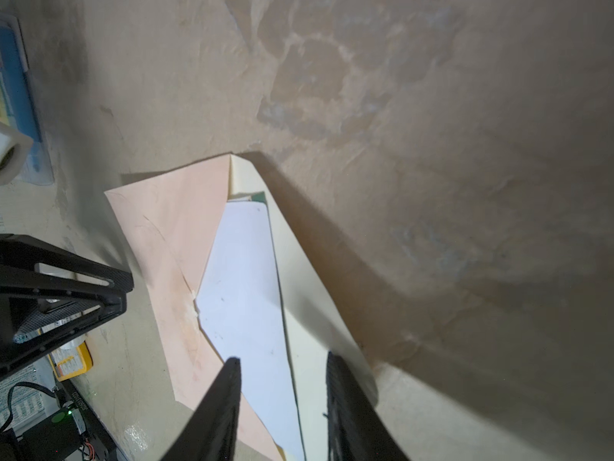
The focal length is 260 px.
The lateral offset of the letter near (x=243, y=287) from the gripper fingertips is 2.0 cm left.
Depth-wise, along the approach, the letter near (x=243, y=287) lies in front of the fingers by 4.5 cm.
